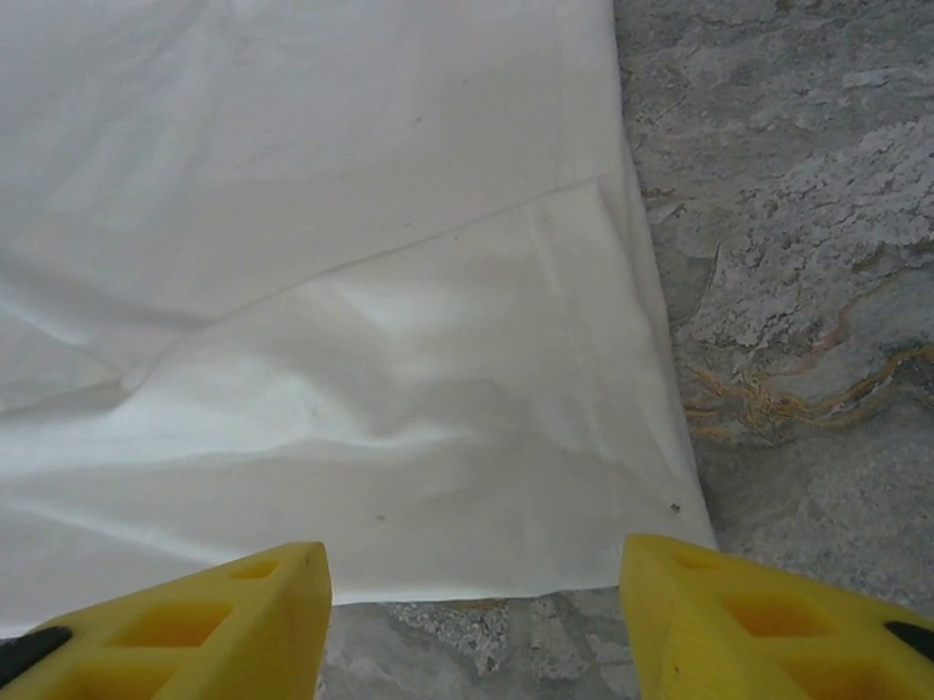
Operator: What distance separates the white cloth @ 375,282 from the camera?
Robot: 18.8 cm
